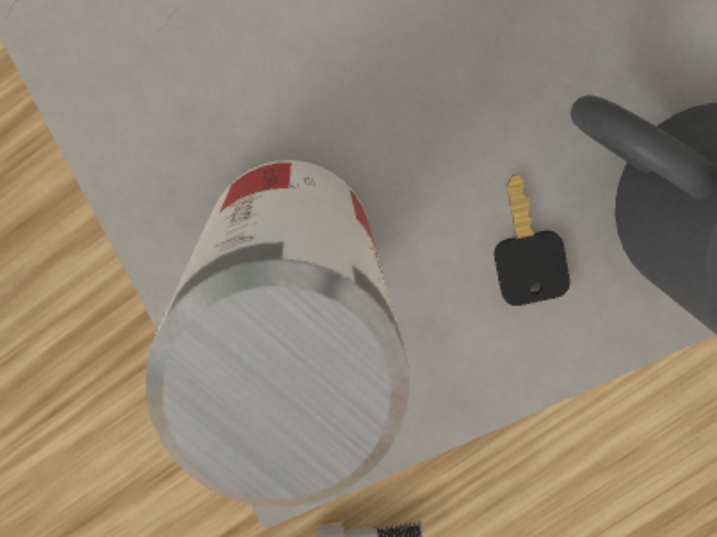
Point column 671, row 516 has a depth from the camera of 35.6 centimeters.
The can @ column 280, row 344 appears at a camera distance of 18.9 centimeters.
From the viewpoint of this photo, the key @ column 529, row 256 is 32.3 centimeters away.
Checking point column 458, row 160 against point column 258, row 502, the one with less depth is point column 258, row 502.
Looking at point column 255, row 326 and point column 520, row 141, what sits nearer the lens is point column 255, row 326.
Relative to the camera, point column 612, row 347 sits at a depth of 33.7 centimeters.
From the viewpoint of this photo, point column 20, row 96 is 30.5 centimeters away.
